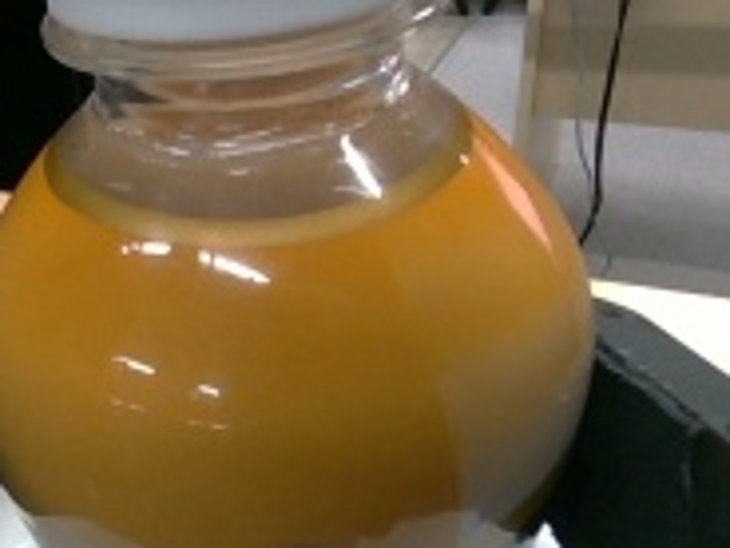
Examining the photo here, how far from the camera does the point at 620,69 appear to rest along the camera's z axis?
1498 mm

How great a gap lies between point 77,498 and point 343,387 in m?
0.02

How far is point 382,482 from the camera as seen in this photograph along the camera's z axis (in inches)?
2.57

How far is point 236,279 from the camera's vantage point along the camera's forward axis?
0.212 ft

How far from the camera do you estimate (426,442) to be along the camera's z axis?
0.07m

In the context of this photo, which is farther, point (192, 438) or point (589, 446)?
point (589, 446)

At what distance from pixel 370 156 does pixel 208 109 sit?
1.4cm

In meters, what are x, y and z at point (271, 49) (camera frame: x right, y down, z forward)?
(-0.007, -0.017, 0.066)

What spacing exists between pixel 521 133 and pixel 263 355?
1.63m

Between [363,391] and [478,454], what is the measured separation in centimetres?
1.2

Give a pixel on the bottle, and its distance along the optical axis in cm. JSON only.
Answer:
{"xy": [279, 383], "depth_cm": 6.3}

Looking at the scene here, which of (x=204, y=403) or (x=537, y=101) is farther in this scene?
(x=537, y=101)

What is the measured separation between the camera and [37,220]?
73 mm

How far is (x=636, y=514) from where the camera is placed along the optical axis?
0.282ft

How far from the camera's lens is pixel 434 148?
75 mm

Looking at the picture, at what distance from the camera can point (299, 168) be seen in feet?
0.23

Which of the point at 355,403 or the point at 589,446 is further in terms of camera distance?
the point at 589,446

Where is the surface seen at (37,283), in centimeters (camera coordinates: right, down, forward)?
(-2.8, 0.1, 6.9)
